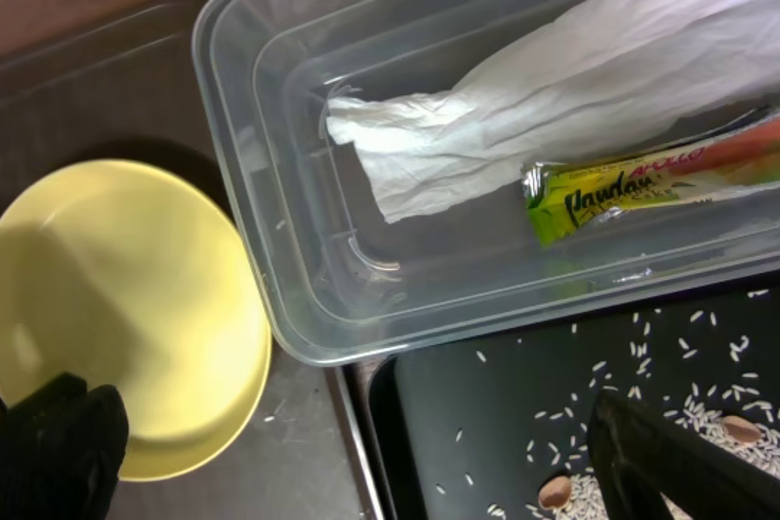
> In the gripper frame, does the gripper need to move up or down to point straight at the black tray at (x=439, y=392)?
down
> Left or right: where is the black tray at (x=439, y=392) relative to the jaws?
right
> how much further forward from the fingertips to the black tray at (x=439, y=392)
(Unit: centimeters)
~13.6 centimeters
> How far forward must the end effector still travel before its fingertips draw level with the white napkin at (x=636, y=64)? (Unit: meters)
~0.158 meters
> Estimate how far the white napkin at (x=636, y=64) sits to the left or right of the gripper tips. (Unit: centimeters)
right: 12.9 centimeters
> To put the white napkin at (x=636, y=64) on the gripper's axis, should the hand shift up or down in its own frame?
up
